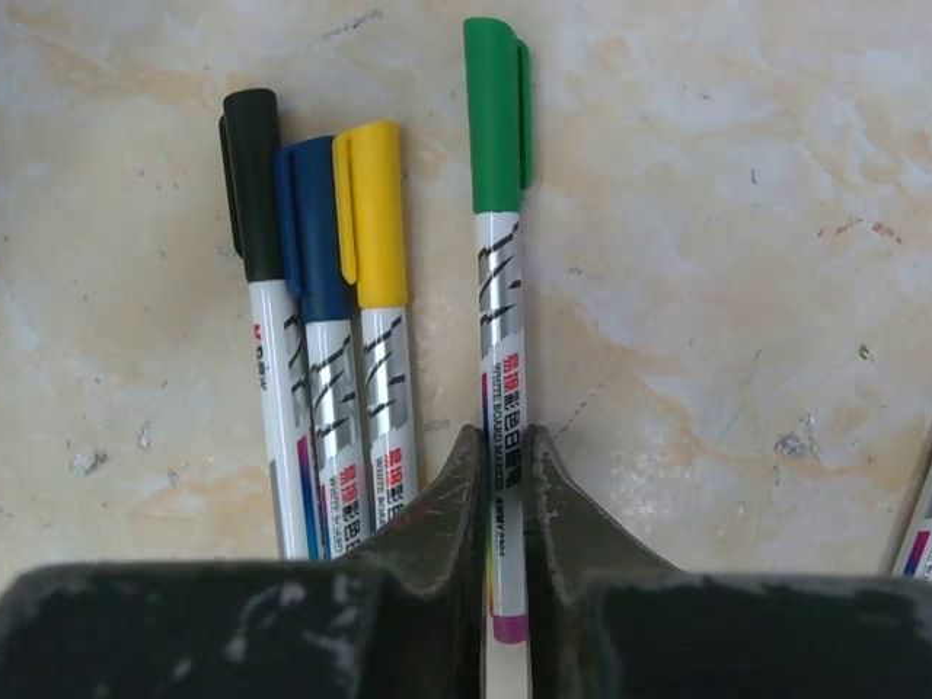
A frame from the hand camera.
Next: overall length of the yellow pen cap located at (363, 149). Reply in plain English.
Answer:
At its longest, the yellow pen cap located at (363, 149) measures roughly 3.9 centimetres.
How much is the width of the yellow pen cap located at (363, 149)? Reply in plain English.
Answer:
The yellow pen cap located at (363, 149) has a width of 1.4 centimetres.
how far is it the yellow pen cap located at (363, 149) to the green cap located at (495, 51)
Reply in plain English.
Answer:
The segment joining the yellow pen cap located at (363, 149) and the green cap located at (495, 51) has a length of 3.5 centimetres.
